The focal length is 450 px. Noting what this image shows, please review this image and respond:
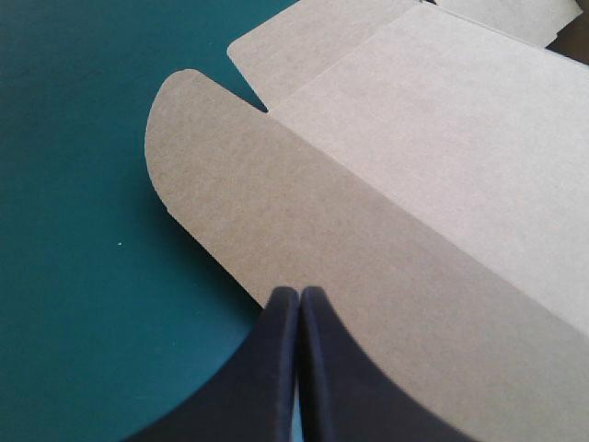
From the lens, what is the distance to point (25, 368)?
0.899 ft

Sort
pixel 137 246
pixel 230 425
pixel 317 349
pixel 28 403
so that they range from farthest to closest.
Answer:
pixel 137 246, pixel 28 403, pixel 317 349, pixel 230 425

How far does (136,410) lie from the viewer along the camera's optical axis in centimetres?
25.9

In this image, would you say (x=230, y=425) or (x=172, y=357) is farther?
(x=172, y=357)

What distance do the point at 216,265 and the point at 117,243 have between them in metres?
0.075

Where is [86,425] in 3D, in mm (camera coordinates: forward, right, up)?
(252, -114, -124)

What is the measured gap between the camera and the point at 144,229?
347 mm

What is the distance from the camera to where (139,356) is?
28.1 centimetres

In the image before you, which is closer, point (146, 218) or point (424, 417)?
point (424, 417)

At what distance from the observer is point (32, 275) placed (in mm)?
314

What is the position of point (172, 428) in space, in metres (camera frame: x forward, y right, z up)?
(0.061, -0.016, -0.030)

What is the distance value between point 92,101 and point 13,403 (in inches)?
9.52

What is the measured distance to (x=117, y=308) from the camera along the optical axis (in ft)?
0.992

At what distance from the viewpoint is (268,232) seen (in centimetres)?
26.7

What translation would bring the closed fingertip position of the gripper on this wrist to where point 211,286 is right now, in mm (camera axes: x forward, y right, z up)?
(190, -58, -28)

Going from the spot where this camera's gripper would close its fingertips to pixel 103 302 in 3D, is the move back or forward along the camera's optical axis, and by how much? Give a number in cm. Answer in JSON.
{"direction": "forward", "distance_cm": 18.4}

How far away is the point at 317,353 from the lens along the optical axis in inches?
3.39

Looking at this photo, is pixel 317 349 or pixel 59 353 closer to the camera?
pixel 317 349

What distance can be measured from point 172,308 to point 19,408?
9.8 cm

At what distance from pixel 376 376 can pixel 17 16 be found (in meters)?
0.489

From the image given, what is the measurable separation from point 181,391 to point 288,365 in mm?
210

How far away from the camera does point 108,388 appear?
267mm

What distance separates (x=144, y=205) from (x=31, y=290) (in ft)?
0.308

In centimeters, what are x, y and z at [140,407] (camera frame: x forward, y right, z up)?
(26.0, -8.7, -11.8)

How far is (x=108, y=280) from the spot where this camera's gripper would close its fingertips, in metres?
0.235

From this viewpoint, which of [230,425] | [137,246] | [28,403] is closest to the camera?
[230,425]
